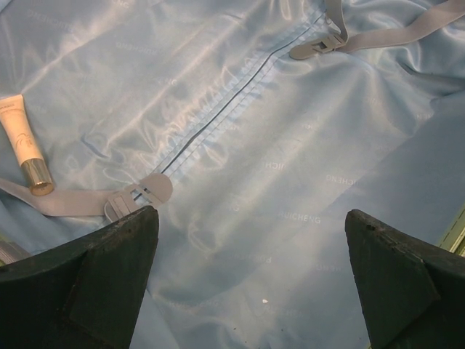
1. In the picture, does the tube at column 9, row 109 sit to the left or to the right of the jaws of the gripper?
left
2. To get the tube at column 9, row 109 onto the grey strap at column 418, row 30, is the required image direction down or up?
up
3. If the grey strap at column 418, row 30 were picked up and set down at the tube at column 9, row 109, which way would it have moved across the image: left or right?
left
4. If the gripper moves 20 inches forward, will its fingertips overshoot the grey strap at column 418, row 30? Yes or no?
yes
